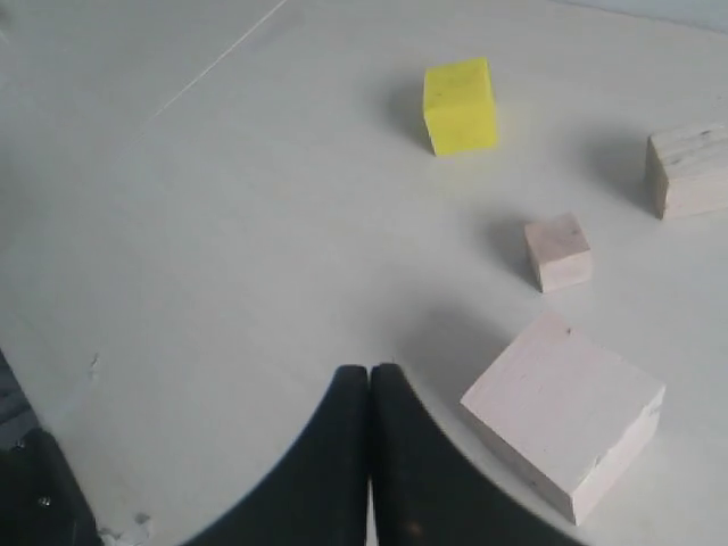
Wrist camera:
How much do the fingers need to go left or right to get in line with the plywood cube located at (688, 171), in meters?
0.240m right
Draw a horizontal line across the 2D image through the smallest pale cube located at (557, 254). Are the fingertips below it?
yes
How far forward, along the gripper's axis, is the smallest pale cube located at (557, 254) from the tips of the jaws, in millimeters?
288mm
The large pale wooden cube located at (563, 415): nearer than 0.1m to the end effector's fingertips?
no
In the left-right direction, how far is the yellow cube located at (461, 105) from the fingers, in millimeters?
95mm right
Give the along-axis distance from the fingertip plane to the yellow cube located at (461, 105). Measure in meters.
0.435m
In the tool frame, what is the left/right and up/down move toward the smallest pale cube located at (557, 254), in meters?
0.147m right; 0.074m down
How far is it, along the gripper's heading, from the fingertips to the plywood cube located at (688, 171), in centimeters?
30.4cm
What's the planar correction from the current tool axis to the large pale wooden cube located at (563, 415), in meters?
0.112m right; 0.122m down
